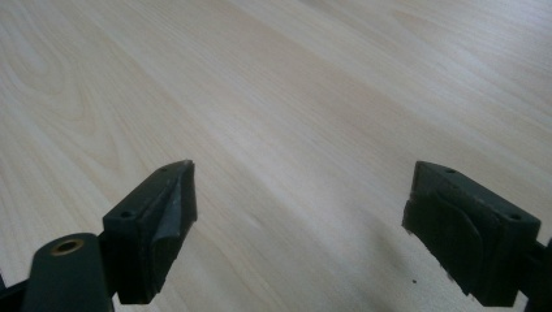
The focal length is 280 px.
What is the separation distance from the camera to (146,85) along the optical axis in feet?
0.57

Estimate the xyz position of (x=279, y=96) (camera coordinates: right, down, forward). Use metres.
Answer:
(0.002, -0.034, 0.161)

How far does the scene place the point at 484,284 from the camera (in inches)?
2.63

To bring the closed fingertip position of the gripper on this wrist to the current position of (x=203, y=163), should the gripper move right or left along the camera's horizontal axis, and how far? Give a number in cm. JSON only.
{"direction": "left", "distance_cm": 4.6}

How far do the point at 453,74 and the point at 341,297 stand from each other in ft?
0.44

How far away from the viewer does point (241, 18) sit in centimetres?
19.7

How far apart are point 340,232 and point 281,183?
3.5cm

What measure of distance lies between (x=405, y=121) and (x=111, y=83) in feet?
0.58

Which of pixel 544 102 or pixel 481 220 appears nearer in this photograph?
pixel 481 220

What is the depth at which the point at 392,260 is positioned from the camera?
0.382 feet

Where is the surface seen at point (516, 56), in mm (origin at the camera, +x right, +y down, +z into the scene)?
(139, -57, 162)

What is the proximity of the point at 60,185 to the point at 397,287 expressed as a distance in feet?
0.55

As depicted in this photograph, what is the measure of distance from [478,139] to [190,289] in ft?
0.50

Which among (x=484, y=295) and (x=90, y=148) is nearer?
(x=484, y=295)

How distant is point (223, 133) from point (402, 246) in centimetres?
10.2

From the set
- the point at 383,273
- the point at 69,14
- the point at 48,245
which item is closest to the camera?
the point at 48,245

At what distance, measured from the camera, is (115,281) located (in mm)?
65

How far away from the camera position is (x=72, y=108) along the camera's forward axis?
0.559ft

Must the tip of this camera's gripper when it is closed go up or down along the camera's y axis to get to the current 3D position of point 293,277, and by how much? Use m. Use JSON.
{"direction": "down", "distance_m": 0.044}

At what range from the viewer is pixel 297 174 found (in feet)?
0.45

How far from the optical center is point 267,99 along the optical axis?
161mm

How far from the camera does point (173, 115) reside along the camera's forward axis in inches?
6.35

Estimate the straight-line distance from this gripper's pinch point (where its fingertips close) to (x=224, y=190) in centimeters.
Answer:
4.3

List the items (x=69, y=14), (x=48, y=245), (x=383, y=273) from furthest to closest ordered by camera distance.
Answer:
(x=69, y=14) → (x=383, y=273) → (x=48, y=245)

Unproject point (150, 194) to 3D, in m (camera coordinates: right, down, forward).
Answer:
(-0.032, 0.010, 0.072)

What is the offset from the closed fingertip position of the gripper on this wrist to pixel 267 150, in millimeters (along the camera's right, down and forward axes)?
(-13, -9, 33)

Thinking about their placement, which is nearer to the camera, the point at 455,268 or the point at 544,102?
the point at 455,268
